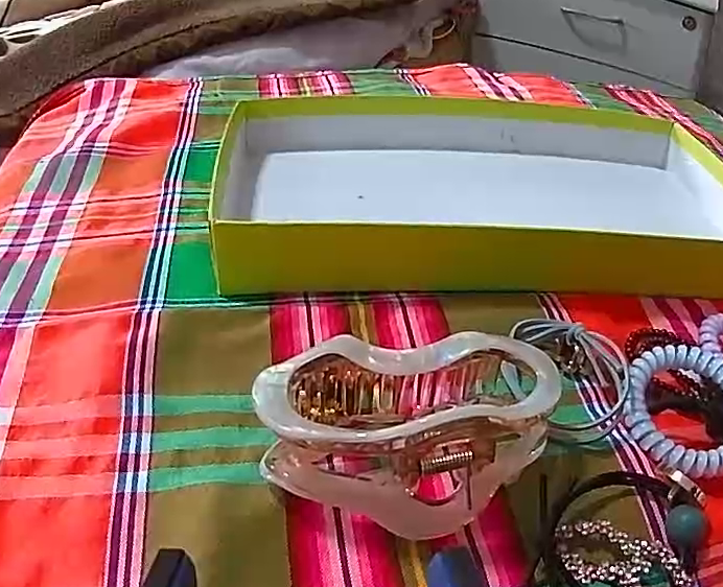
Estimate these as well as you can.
Operator: In this picture, how far from the camera is the spot at pixel <678, 283>?
[A] 27.0 cm
[B] 56.3 cm
Robot: A
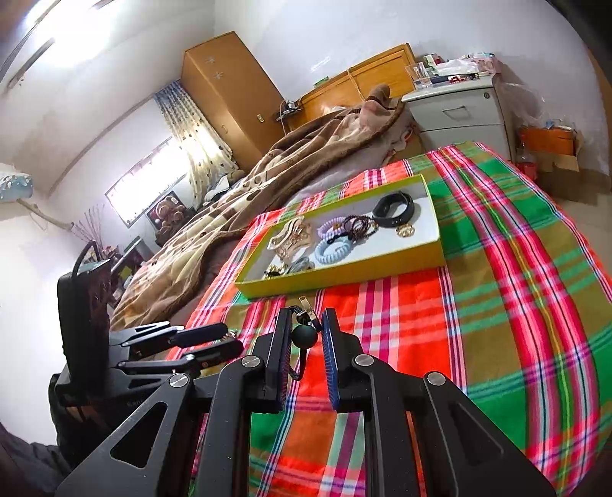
Operator: In this picture, how far from the camera is the spot at pixel <219, 176>?
[A] 58.4 cm
[B] 95.7 cm
[C] 257.1 cm
[D] 156.9 cm
Robot: C
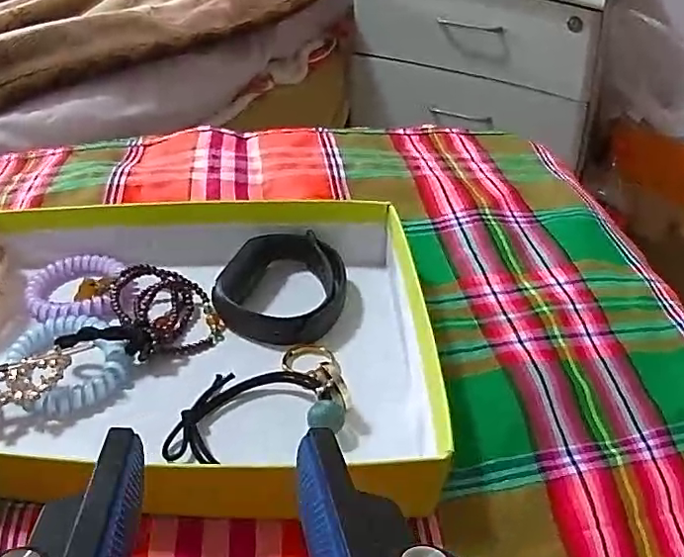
Operator: In this picture, how far from the camera is the spot at pixel <44, 433>?
[A] 20.4 cm
[B] 11.7 cm
Robot: A
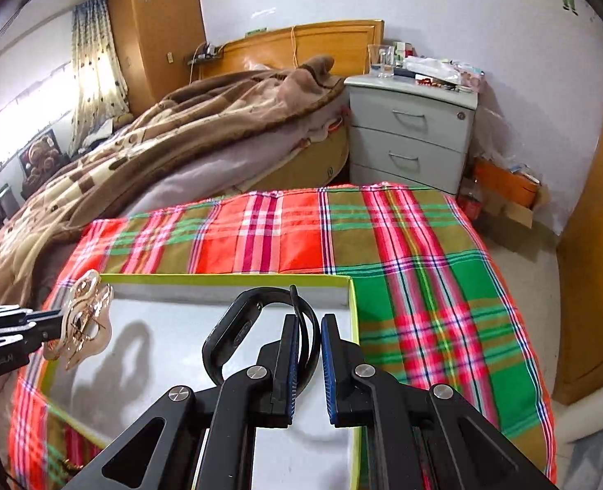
Operator: In this picture, how far from the camera is the spot at pixel <493, 265>?
[A] 34.9 cm
[B] 11.8 cm
[C] 20.3 cm
[D] 60.1 cm
Robot: C
